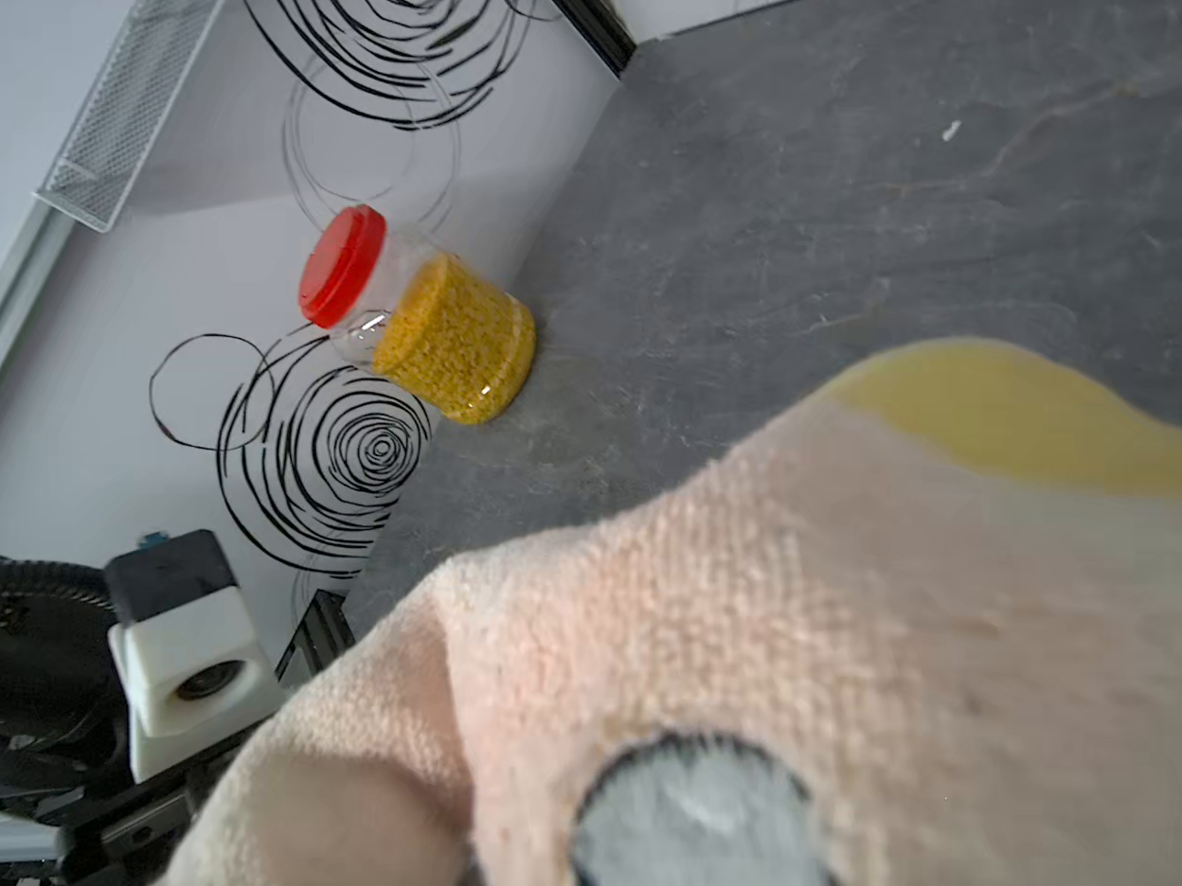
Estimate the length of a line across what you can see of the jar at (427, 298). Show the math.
Physical size ≈ 12.3 cm
Edges: (384, 377), (453, 254)
Size in pixels = √((453 - 384)² + (377 - 254)²) = 141 px
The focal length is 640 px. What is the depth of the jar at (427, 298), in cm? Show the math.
Distance from the camera = focal length × physical size / size in pixels = 640 × 12.3 / 141 = 55.8 cm
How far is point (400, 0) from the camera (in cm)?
65.9
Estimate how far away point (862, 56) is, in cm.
47.5
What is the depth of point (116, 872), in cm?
19.4
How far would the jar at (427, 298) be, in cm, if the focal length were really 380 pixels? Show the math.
Distance from the camera = focal length × physical size / size in pixels = 380 × 12.3 / 141 = 33.1 cm
